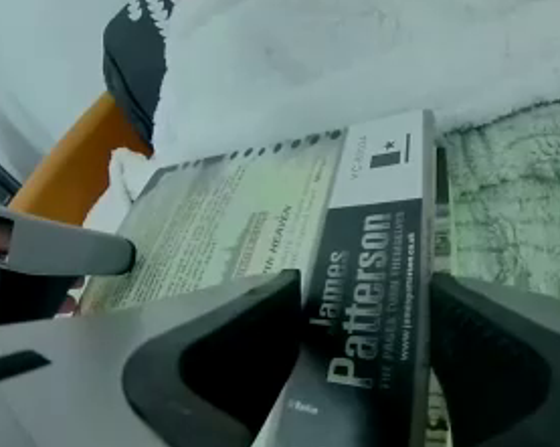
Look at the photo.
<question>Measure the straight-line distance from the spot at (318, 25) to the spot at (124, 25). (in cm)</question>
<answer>56.7 centimeters</answer>
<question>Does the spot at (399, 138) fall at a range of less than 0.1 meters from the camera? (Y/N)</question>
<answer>N</answer>
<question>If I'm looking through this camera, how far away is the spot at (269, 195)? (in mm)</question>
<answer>165 millimeters</answer>
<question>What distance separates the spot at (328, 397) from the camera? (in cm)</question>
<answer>11.5 centimeters</answer>
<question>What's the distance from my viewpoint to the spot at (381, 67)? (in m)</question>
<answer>0.176 meters</answer>
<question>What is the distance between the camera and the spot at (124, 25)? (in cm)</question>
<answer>54.3 centimeters</answer>
